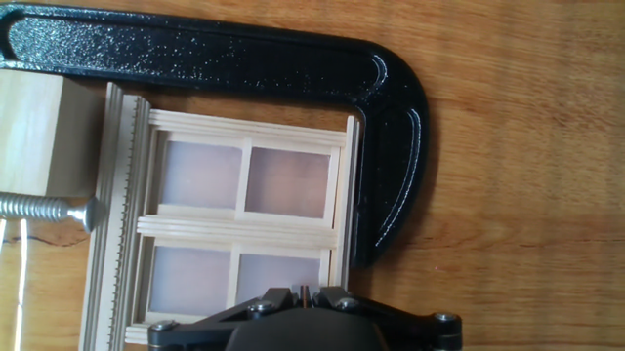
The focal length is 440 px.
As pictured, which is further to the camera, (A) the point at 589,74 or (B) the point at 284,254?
(A) the point at 589,74

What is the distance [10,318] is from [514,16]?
370mm

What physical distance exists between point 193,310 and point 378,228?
0.122m

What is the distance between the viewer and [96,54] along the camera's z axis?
267 millimetres

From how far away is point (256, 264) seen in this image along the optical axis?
27.1cm

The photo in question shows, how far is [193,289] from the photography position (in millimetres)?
269

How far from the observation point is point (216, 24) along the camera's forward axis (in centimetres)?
27.1

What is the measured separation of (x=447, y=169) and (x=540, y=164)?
0.197ft

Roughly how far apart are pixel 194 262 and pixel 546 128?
0.782ft

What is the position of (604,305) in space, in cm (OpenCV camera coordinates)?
(18.4, 8.5, 28.0)

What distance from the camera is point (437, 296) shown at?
10.90 inches

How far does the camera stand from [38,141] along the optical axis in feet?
0.721

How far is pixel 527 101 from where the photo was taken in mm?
287

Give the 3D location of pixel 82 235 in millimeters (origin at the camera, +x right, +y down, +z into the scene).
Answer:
(-143, 39, 273)

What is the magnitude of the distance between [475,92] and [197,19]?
181mm

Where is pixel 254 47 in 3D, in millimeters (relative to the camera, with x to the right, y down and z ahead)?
(-37, -76, 271)

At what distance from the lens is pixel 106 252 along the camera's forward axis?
9.99 inches

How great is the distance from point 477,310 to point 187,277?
181 mm

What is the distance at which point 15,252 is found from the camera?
0.271m
